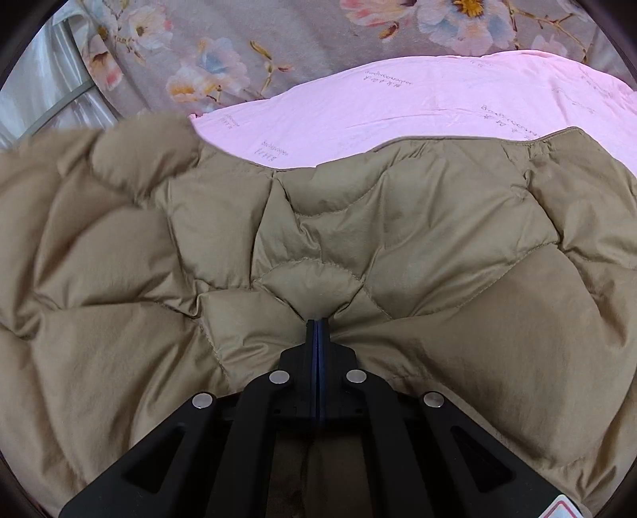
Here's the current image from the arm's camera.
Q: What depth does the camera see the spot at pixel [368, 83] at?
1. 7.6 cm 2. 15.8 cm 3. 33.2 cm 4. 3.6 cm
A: 3.
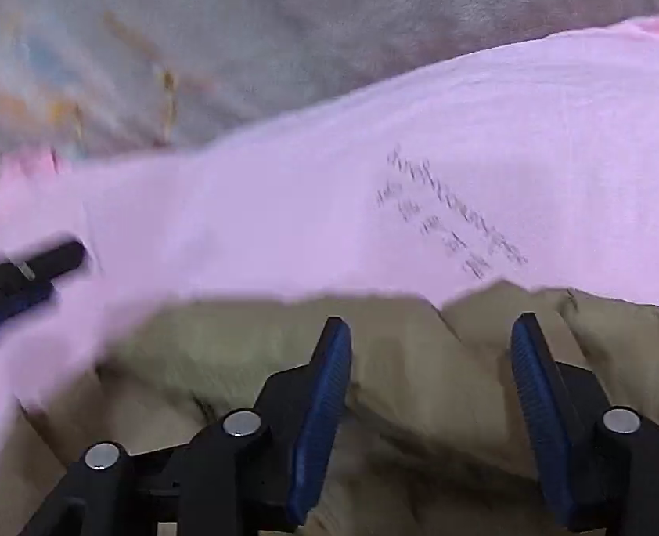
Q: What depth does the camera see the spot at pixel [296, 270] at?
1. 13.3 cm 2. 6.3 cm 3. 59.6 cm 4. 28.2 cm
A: 4.
